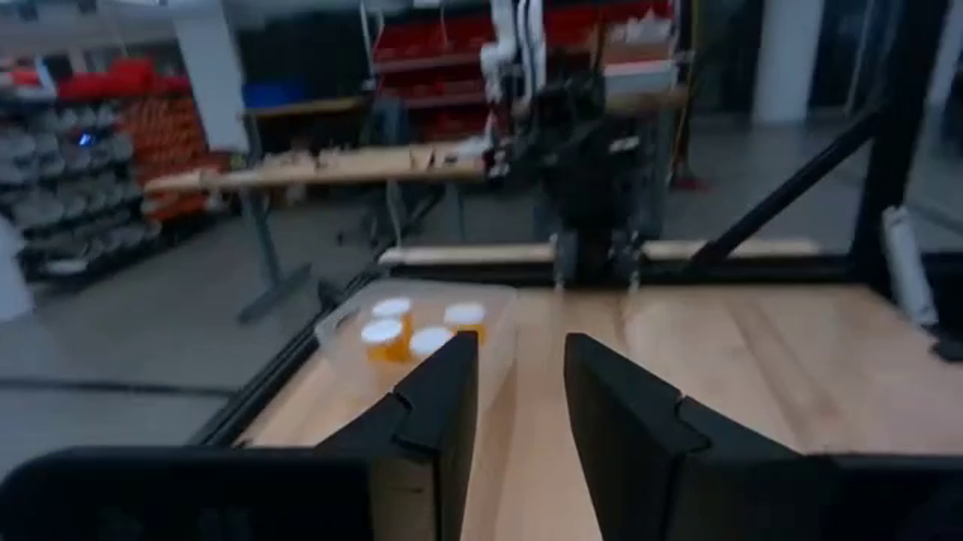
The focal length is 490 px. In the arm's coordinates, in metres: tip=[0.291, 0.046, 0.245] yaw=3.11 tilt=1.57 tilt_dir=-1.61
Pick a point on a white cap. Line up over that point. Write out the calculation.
White cap: pixel (432, 332)
Where the gripper would land: below the image
Gap right in the image ~ -0.079 m
Gap up in the image ~ 0.356 m
Image right, in the arm's axes = (cos(yaw), sin(yaw)) = (cos(3.11), sin(3.11)) = (-1.000, 0.032)
Image up, in the arm's axes = (-sin(yaw), cos(yaw)) = (-0.032, -1.000)
Move = gap right * image right + gap up * image up = -0.079 * (-1.000, 0.032) + 0.356 * (-0.032, -1.000) = (0.068, -0.359) m
New position = tip + move = (0.291, 0.046) + (0.068, -0.359) = (0.359, -0.313) m
Length of the move = sqrt(0.068**2 + (-0.359)**2) = 0.365 m
Lined up already (within 0.02 m)? 0.365 >= 0.02, so no
